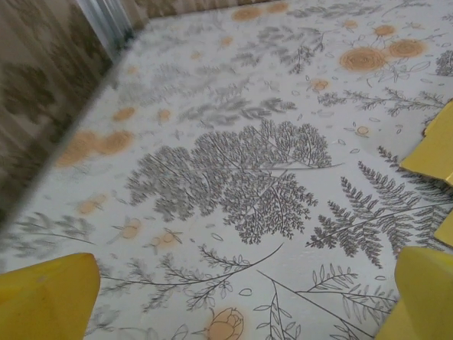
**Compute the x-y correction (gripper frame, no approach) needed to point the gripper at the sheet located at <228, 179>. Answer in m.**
0.011 to the left, 0.038 down

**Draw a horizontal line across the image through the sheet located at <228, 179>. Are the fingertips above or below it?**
below

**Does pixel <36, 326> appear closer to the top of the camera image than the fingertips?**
no

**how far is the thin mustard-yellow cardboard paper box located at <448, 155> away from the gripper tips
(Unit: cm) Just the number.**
15.7

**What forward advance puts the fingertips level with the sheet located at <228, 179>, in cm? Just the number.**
11.9

